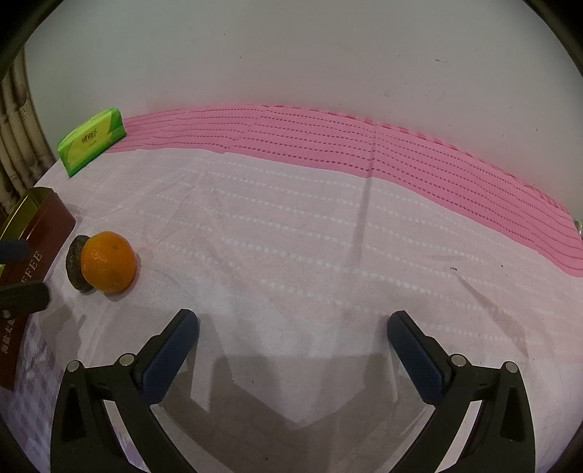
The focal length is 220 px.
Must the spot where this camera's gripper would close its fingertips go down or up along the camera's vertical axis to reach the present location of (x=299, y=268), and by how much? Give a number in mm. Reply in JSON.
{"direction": "up", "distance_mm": 23}

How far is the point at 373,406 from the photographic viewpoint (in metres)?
0.08

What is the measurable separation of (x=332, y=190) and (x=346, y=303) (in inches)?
3.69

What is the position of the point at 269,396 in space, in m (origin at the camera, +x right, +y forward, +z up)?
(-0.011, 0.087, -0.069)

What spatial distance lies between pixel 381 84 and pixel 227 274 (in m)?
0.29

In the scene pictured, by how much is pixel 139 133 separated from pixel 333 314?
405 millimetres

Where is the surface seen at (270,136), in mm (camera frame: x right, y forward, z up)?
(-25, 228, 122)

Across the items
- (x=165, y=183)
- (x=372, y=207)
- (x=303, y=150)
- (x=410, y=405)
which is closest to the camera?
(x=410, y=405)

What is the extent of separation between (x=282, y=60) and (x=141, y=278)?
311 mm

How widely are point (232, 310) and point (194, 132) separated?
248 millimetres

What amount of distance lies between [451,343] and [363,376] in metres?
0.06

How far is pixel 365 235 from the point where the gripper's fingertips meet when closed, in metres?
0.07

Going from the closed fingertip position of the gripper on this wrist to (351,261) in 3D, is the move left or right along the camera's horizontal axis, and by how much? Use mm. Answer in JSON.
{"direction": "right", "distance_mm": 34}

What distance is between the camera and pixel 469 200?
0.18 metres

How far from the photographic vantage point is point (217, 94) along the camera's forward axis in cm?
29.3

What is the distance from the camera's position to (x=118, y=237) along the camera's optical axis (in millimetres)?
112

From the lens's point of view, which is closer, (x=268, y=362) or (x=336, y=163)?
(x=268, y=362)

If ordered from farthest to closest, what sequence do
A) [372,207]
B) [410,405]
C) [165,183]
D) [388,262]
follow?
[165,183] > [372,207] > [388,262] > [410,405]

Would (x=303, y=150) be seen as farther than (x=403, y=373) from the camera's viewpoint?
Yes

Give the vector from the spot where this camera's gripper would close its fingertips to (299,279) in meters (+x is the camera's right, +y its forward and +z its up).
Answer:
(0.002, -0.004, 0.018)

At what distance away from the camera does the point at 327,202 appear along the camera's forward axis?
16.4 centimetres

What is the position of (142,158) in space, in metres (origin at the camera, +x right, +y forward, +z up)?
(-0.188, 0.219, 0.109)

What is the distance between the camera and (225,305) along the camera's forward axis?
0.378 feet

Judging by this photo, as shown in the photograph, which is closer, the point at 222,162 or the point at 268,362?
the point at 268,362

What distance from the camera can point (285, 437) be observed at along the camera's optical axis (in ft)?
0.24

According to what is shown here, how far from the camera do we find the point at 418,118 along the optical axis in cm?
23.7

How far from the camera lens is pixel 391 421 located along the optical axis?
0.08 metres
